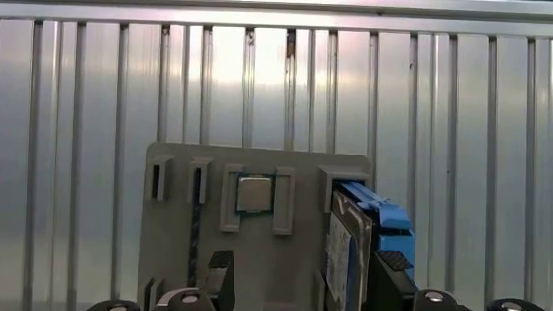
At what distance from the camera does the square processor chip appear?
Maybe 358mm.
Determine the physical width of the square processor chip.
It measures about 31mm.
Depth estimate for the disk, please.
That's 274mm.
